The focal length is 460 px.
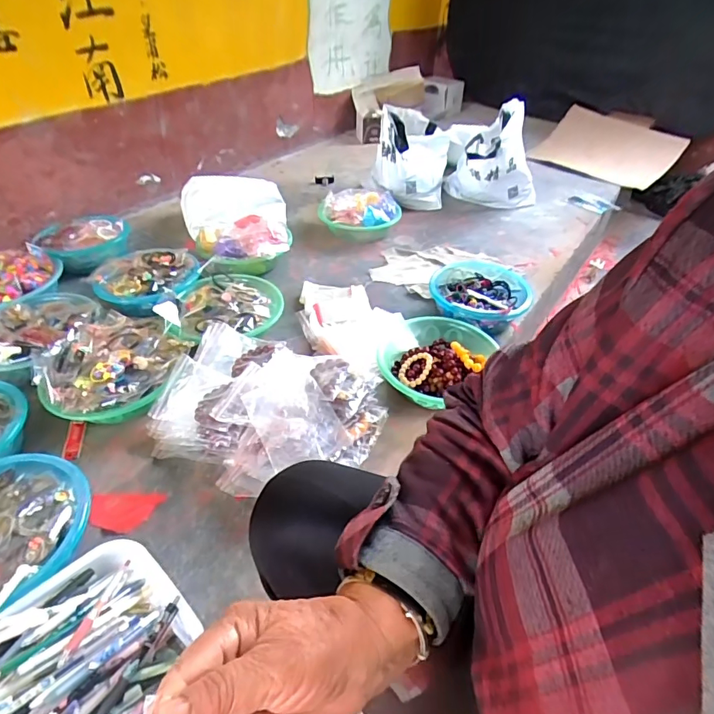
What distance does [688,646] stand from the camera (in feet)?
0.533

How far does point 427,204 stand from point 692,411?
146.2cm

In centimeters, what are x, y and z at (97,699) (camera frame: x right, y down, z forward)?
(-25.9, 34.1, 46.3)

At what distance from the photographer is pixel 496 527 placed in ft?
0.928

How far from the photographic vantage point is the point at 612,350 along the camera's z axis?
216 millimetres

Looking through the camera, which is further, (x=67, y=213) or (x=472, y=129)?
(x=472, y=129)

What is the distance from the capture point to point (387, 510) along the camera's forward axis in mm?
307

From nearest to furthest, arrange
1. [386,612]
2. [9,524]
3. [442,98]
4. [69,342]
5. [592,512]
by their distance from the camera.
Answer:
[592,512]
[386,612]
[9,524]
[69,342]
[442,98]

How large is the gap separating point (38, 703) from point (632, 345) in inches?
23.55

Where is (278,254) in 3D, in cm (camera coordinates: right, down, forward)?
(-19.7, -25.7, 116.7)

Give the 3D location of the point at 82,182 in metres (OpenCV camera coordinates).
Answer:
(-0.794, -0.505, 1.345)

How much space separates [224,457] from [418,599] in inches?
21.08

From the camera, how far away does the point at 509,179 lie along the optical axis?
1.464m

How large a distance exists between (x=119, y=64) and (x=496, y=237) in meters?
1.231

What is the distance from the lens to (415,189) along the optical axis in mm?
1509

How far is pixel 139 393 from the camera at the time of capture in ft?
2.569

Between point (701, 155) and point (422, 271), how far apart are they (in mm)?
1804

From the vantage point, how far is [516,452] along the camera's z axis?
31.6 centimetres

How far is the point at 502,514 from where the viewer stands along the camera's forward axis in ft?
0.931

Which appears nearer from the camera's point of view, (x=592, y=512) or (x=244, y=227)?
(x=592, y=512)

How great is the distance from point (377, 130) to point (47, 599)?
2.067 meters

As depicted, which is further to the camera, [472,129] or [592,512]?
[472,129]

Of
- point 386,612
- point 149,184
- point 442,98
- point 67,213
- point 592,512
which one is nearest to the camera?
point 592,512
